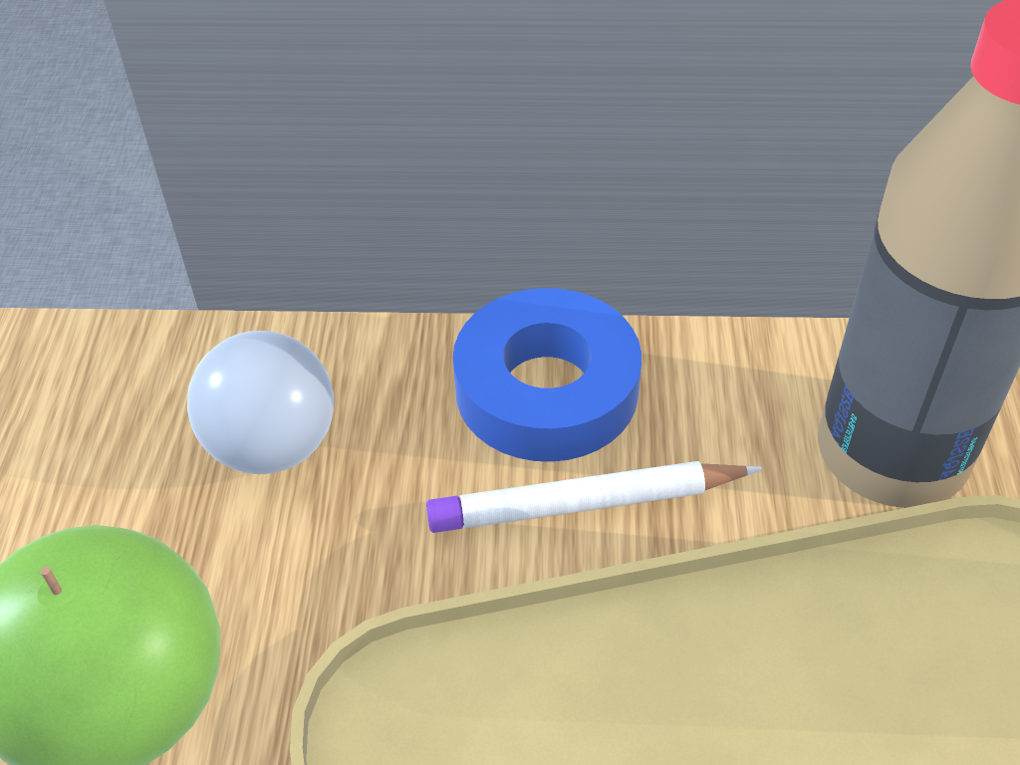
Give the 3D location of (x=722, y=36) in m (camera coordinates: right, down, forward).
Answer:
(0.128, -0.209, 0.730)

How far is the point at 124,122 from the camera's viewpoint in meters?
1.957

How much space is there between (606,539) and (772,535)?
55mm

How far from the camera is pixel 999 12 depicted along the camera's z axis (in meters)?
0.310

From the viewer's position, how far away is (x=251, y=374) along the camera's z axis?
0.397m

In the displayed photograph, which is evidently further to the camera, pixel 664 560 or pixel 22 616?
pixel 664 560

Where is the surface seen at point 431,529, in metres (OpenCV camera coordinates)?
(-0.026, 0.049, 0.407)

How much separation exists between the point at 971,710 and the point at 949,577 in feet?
0.153

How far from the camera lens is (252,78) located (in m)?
0.764

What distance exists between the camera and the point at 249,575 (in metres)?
0.403

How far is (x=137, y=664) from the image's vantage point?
12.62 inches

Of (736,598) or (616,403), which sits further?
(616,403)

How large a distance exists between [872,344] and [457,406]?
0.152 metres

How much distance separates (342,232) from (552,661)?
53.8cm

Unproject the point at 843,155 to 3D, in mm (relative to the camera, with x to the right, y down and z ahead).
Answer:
(219, -149, 795)

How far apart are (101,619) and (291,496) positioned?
0.364 feet

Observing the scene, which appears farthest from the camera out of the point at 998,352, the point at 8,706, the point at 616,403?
the point at 616,403

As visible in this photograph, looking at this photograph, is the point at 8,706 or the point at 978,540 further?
the point at 978,540

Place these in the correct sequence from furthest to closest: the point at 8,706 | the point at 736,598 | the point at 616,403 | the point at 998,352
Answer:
the point at 616,403 > the point at 736,598 > the point at 998,352 > the point at 8,706

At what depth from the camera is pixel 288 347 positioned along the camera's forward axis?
40.8 cm

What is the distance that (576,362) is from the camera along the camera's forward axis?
460mm

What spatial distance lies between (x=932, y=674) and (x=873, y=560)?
4.3cm

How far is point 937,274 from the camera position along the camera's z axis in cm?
33.9
